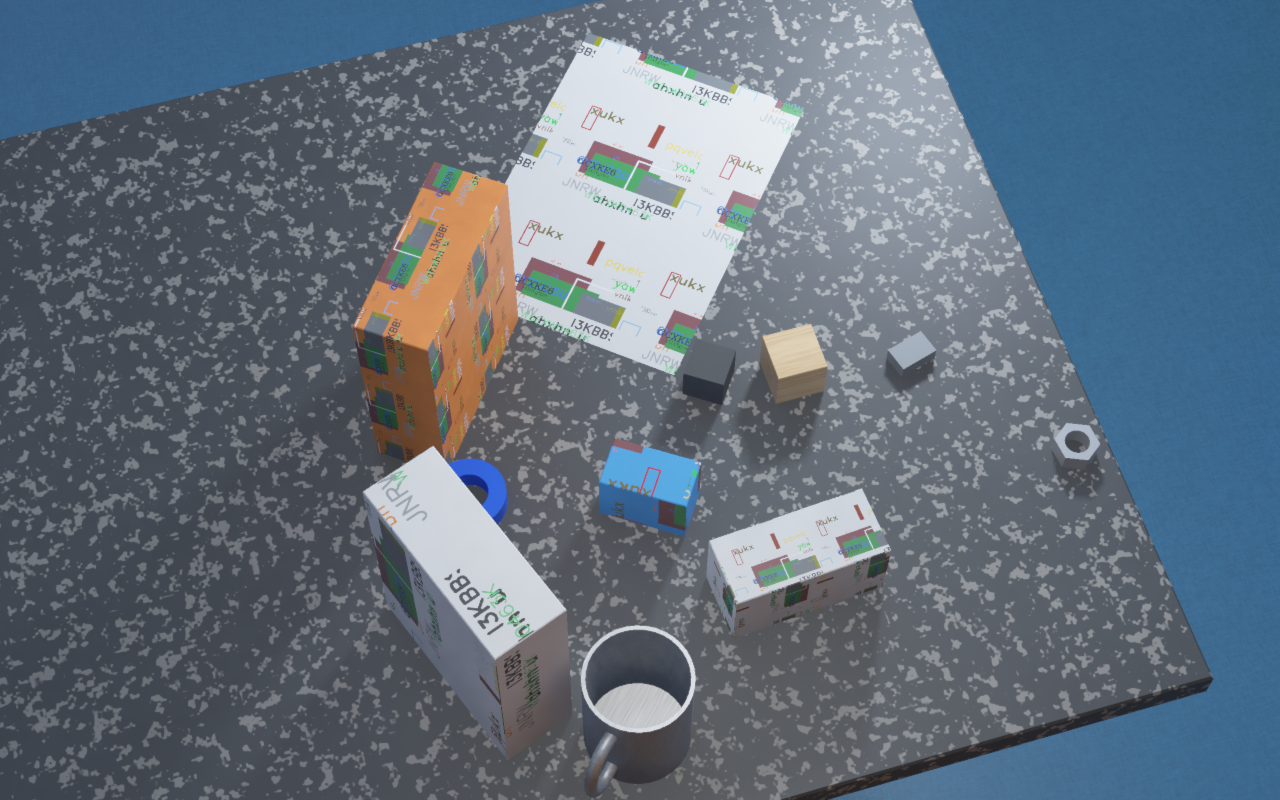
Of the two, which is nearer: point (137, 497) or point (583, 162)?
point (137, 497)

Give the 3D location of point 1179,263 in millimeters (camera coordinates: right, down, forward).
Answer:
(711, -180, 3070)

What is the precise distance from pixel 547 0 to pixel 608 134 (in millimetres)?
1265

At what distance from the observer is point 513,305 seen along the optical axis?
1932 millimetres

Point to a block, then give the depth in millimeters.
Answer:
[911, 354], 1936 millimeters

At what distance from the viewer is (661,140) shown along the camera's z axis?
2054 millimetres

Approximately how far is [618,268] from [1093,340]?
3.898ft

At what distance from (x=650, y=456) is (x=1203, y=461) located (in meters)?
1.293

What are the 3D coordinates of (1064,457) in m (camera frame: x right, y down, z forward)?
(0.344, 0.047, 1.887)

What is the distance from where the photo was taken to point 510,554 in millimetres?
1639

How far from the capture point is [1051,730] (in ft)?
5.927

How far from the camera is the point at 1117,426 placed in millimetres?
2952

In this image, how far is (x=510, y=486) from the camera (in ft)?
6.199

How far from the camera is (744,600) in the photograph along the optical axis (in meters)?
1.768

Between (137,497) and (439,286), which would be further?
(137,497)

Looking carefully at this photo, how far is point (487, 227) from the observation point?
5.807 feet

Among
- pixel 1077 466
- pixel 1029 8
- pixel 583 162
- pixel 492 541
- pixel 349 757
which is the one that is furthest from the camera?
pixel 1029 8

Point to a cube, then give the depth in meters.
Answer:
(793, 363), 1.898 meters

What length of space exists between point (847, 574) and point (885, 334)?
25.4cm
